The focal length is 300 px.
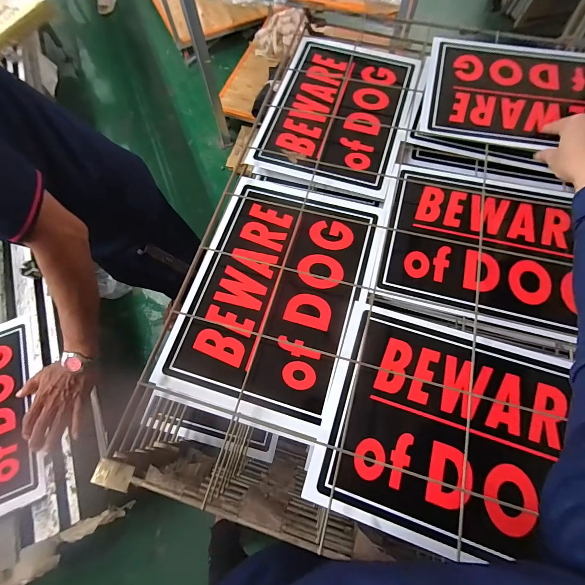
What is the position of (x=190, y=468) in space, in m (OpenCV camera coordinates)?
(-0.131, 0.226, 0.381)

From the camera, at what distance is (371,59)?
2.012 feet

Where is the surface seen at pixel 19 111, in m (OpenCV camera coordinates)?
(-0.420, -0.279, 0.457)

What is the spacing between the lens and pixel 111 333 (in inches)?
58.83

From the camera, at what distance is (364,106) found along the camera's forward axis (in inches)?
22.37

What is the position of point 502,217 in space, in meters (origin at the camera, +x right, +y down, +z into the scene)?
(0.328, -0.116, 0.463)

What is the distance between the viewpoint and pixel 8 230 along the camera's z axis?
1.348 feet

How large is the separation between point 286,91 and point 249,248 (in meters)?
0.35

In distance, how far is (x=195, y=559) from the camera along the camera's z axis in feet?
3.92

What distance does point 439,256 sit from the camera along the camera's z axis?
44.3 cm

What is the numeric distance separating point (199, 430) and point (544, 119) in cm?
79.2

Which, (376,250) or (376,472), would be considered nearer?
(376,472)

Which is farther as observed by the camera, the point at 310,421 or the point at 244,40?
the point at 244,40

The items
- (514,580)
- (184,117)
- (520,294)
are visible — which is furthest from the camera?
(184,117)

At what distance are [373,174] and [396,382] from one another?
1.130 ft

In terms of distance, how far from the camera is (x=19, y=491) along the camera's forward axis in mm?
524

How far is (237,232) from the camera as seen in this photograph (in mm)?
473

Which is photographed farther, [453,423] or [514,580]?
[453,423]

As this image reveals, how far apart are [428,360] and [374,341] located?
2.85 inches

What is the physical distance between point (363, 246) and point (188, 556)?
144.6 centimetres

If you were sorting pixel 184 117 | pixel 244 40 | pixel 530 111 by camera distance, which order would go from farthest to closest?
1. pixel 244 40
2. pixel 184 117
3. pixel 530 111

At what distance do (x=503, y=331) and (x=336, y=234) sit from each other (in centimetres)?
26.4

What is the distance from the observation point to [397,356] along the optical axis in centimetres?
39.4
